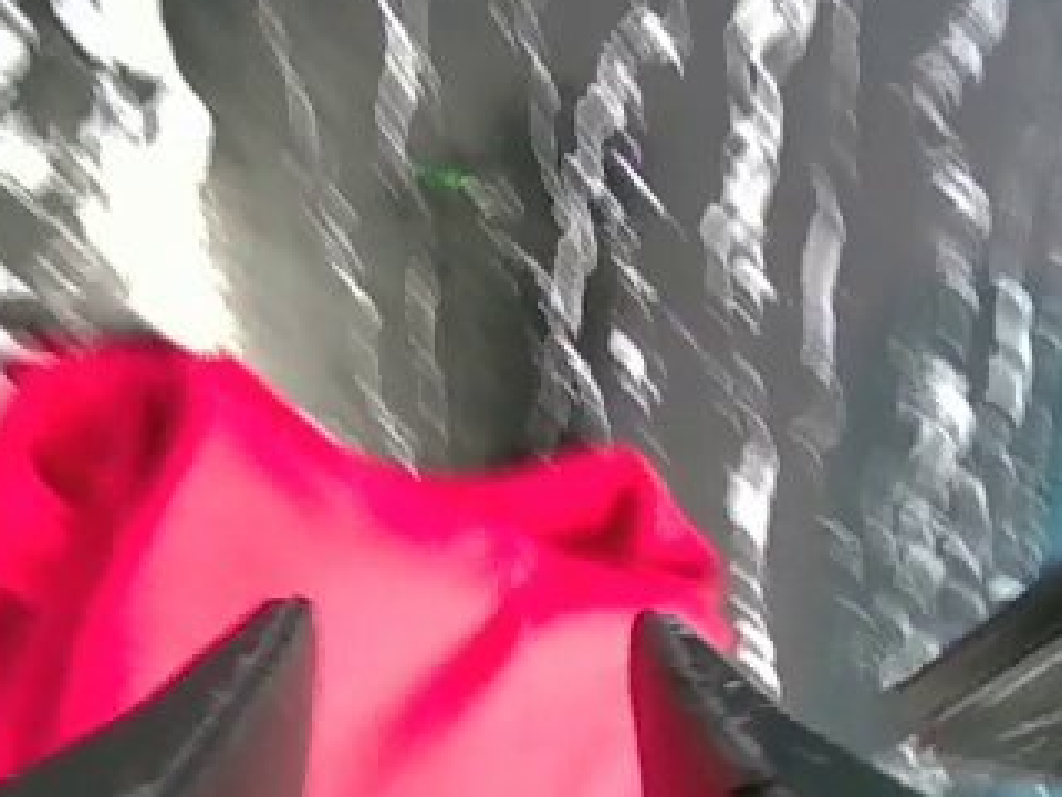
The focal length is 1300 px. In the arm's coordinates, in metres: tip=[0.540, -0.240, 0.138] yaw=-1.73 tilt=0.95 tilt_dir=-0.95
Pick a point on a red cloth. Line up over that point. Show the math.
Red cloth: at (141, 496)
Spot straight below the gripper: (42, 465)
Gap right in the picture: about 0.009 m
Gap up in the picture: about -0.004 m
Picture right, in the arm's axes = (cos(yaw), sin(yaw)) = (cos(-1.73), sin(-1.73)) = (-0.159, -0.987)
Picture up, in the arm's axes = (-sin(yaw), cos(yaw)) = (0.987, -0.159)
Move = gap right * picture right + gap up * picture up = 0.009 * (-0.159, -0.987) + (-0.004) * (0.987, -0.159) = (-0.005, -0.008) m
Goal = tip + move = (0.540, -0.240) + (-0.005, -0.008) = (0.535, -0.248) m
Length of the move = sqrt((-0.005)^2 + (-0.008)^2) = 0.009 m
Lined up before the move (within 0.02 m)? 0.009 < 0.02, so yes
